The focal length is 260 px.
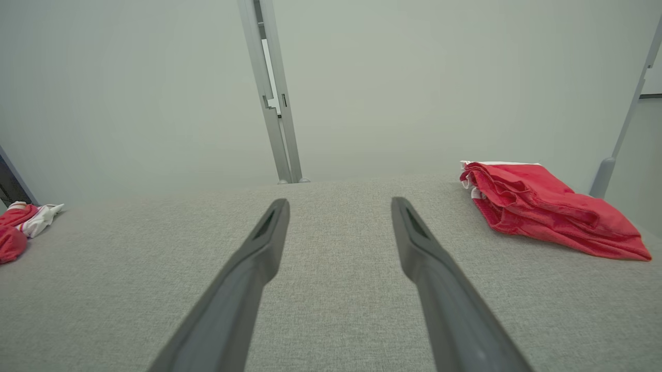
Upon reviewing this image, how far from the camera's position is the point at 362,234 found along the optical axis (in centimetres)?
32.3

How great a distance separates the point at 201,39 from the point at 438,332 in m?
0.807

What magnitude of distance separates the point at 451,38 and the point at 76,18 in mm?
978

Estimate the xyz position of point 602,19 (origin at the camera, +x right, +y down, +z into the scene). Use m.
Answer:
(0.663, -0.403, 0.576)

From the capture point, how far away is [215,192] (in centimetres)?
49.7

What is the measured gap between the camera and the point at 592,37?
59.7 centimetres

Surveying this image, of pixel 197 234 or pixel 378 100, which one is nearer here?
pixel 197 234

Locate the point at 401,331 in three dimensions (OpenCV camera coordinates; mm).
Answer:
(59, 123, 210)

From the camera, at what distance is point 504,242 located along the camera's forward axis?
28.9cm

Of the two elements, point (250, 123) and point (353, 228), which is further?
point (250, 123)

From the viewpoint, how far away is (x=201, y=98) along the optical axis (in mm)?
720

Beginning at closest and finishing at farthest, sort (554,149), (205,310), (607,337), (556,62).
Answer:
(205,310) → (607,337) → (556,62) → (554,149)

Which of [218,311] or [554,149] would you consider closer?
[218,311]

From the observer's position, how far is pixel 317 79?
681 millimetres

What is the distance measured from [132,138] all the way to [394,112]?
803 mm

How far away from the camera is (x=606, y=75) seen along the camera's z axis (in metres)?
0.632

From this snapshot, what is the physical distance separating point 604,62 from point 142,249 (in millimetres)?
1080

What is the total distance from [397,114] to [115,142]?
0.878 metres

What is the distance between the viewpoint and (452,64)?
2.118 feet

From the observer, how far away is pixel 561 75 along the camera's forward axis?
0.641 m

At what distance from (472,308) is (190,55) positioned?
824 mm

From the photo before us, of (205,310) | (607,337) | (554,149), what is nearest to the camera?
(205,310)

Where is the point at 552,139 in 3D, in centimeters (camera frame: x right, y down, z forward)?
(63.5, -13.0, 71.5)
